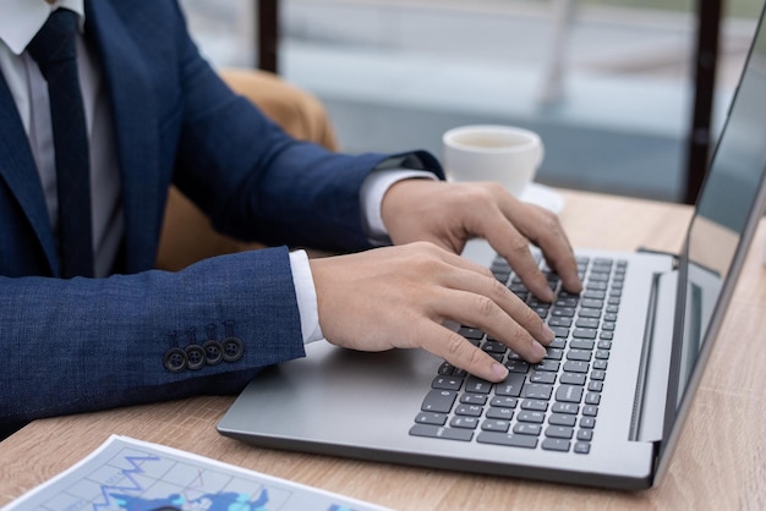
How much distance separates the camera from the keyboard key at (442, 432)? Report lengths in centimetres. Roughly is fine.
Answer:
98 centimeters.
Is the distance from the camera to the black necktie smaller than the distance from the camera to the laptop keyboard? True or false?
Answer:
False.
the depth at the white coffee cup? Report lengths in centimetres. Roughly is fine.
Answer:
142 centimeters.
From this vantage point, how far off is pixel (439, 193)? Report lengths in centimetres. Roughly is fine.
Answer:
126 centimeters.
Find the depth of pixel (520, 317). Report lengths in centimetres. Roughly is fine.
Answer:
107 centimeters.
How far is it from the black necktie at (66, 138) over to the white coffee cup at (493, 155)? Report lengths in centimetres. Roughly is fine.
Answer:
39 centimeters.
